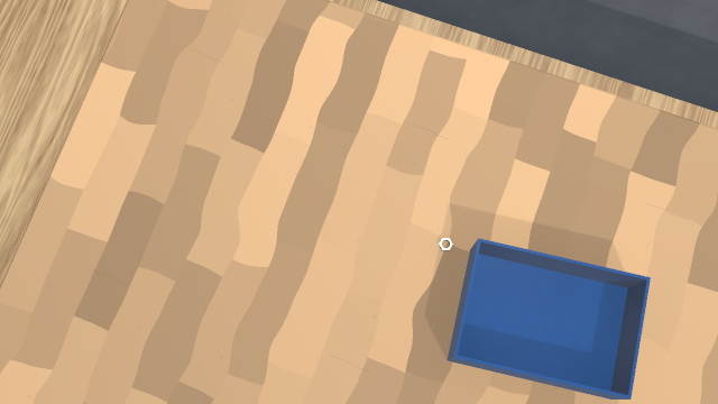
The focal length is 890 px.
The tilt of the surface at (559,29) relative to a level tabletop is 90 deg.
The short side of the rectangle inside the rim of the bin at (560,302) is 8.6 centimetres.
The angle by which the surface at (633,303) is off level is 90 deg.
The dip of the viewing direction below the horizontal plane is 77 deg.
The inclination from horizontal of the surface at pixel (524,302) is 0 deg.
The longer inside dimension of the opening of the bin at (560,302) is 12.6 centimetres.
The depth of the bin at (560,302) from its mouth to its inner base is 4.8 centimetres.
